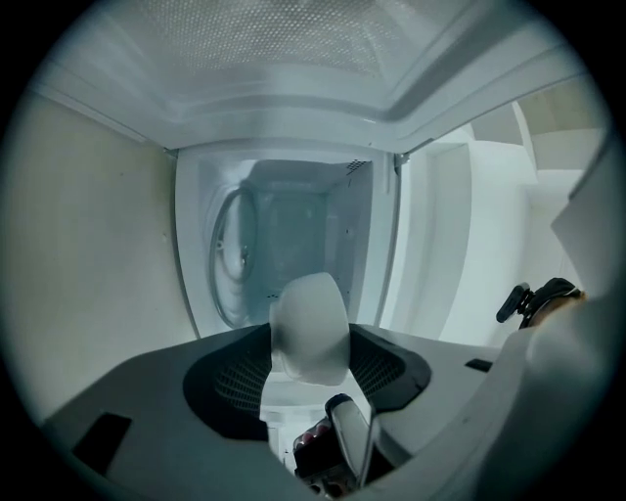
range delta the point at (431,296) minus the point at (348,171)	13.2 inches.
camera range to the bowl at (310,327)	3.7 inches.
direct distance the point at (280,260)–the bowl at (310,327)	12.1 inches.
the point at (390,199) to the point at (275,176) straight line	8.8 inches.
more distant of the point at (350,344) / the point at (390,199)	The point at (390,199).
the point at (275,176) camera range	10.6 inches.
